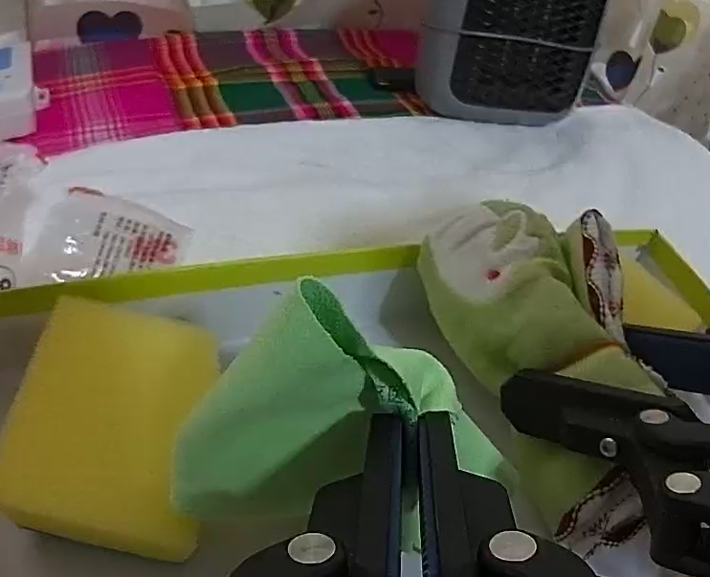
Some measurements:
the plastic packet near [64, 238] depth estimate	18.8 cm.
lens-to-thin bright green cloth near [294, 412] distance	11.1 cm.
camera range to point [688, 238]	30.6 cm.
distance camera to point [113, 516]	11.7 cm.
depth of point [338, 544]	7.7 cm.
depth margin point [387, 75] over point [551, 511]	23.4 cm.
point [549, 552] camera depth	7.3 cm.
